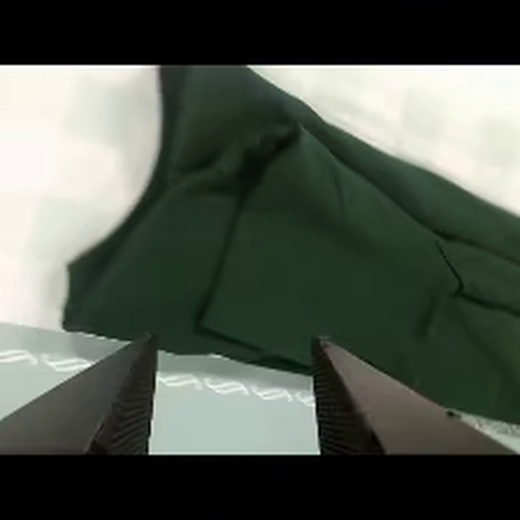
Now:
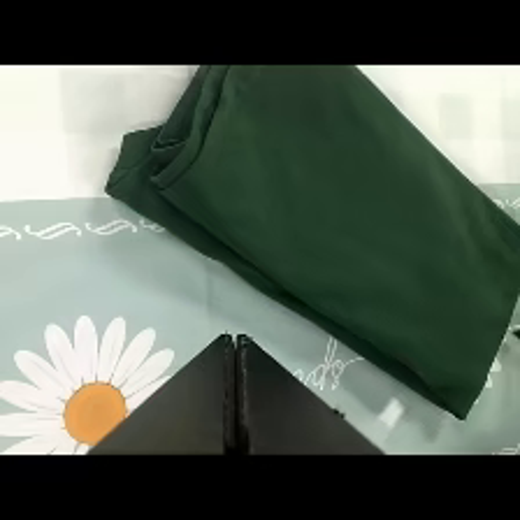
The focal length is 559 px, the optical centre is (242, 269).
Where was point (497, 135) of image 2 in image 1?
out of view
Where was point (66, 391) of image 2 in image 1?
out of view
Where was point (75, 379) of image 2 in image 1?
out of view
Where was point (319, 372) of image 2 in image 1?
out of view
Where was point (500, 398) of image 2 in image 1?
out of view
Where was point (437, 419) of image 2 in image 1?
out of view
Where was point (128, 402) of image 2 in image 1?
out of view
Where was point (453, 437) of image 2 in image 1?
out of view
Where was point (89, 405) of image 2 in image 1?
out of view
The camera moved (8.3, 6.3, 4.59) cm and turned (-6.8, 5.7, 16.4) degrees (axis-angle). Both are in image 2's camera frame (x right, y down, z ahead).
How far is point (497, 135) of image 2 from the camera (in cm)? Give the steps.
In image 1: out of view, so can't triangulate
Depth by eye ≈ 50.6 cm
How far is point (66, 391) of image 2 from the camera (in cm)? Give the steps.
In image 1: out of view, so can't triangulate
Depth by eye ≈ 33.3 cm
